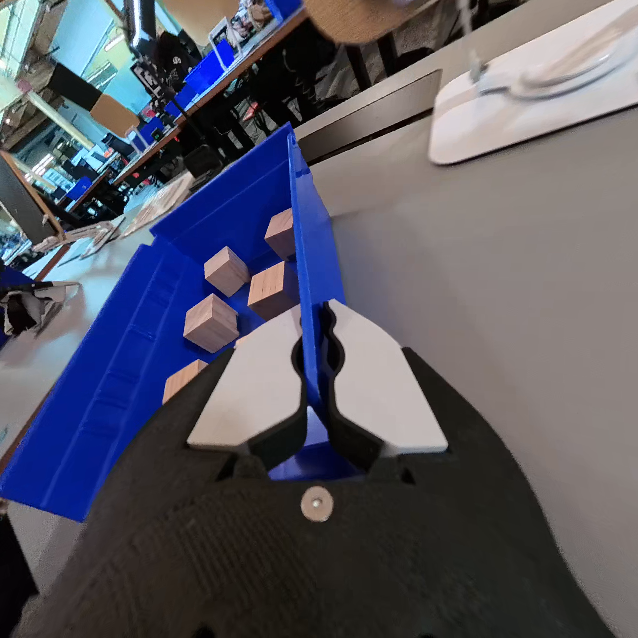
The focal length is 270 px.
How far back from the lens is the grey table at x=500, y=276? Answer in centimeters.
Roughly 18.2 centimeters.
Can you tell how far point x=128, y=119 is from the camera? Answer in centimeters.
198.2 centimeters from the camera.
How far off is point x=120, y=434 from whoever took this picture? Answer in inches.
The camera is 8.4 inches from point x=120, y=434.
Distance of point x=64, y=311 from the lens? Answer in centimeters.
Point x=64, y=311 sits about 69.8 centimeters away.
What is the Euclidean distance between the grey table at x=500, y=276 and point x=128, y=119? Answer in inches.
Just about 109.3 inches.
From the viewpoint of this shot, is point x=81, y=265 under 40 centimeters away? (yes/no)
no
